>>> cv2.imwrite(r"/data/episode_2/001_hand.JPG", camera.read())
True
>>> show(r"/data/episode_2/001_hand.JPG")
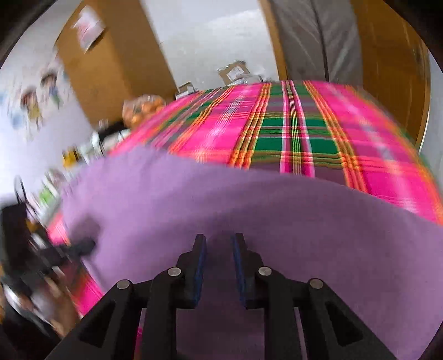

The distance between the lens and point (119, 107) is 1042 mm.
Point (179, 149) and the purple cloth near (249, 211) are 221 mm apart.
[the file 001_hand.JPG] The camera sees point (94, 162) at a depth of 373 mm.
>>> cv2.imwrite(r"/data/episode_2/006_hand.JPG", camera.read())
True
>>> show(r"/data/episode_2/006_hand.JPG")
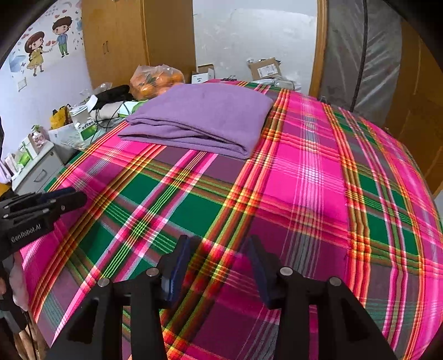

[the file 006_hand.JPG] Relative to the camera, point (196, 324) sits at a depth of 90 mm.
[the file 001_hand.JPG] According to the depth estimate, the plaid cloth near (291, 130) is 280 mm from the camera.
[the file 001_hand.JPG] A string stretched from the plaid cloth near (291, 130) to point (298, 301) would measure 291 mm.
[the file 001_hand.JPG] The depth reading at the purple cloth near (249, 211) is 163 mm.
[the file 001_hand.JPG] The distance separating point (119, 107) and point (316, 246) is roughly 1464 mm.
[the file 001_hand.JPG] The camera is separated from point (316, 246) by 124 mm.
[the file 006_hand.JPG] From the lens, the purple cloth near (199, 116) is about 206 mm away.
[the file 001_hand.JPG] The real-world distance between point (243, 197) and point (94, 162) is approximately 430 mm.
